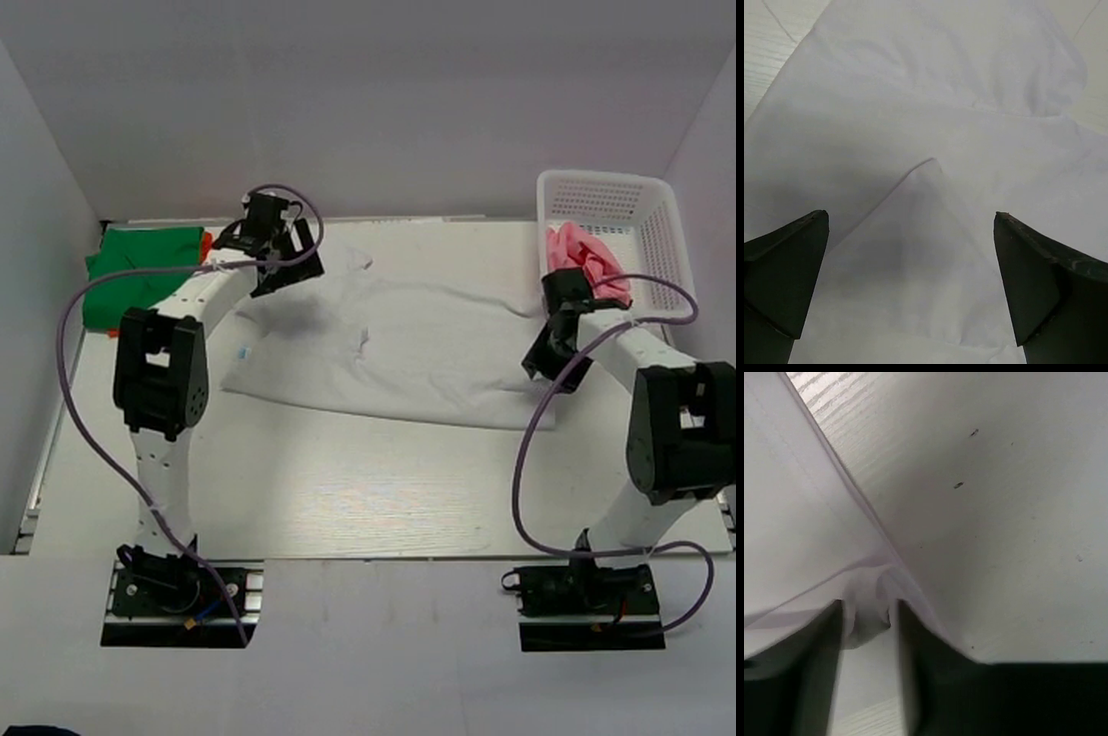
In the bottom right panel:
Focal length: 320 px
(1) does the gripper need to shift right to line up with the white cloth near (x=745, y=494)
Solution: No.
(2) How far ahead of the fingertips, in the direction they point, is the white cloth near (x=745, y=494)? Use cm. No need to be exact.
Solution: 4
